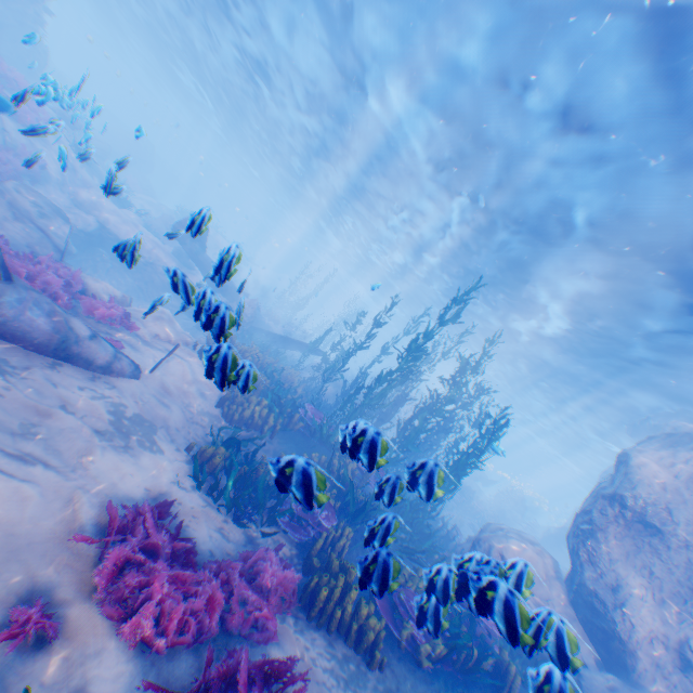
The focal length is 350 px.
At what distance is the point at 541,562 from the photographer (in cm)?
974

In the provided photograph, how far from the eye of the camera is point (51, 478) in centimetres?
455

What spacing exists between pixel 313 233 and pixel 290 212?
4.61 metres

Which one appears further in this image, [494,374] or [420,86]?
[494,374]

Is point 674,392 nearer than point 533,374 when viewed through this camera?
Yes

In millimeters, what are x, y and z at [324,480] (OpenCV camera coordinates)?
(-556, 3347, 8672)

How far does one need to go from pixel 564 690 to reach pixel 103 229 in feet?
74.7

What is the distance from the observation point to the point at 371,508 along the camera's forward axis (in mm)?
9109

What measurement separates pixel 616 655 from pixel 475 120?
52.1ft

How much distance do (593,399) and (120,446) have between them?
27.6 meters

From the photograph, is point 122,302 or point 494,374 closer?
point 122,302

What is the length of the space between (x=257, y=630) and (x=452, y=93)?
602 inches

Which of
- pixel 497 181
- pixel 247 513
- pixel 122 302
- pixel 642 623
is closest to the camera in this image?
pixel 247 513

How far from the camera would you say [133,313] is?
10617 mm

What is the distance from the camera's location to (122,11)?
32688mm

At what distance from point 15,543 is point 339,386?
18.7 m

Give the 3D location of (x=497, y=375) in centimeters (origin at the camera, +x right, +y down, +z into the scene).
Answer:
(1657, 315, 3800)

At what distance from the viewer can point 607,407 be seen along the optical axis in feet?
76.5

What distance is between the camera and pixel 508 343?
27.6 meters

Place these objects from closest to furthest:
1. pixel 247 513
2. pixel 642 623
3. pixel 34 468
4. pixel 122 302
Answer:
pixel 34 468
pixel 247 513
pixel 642 623
pixel 122 302

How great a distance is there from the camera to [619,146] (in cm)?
928

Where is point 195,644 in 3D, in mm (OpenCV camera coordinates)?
(-1733, 3422, 3975)

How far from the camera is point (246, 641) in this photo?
4.48 m
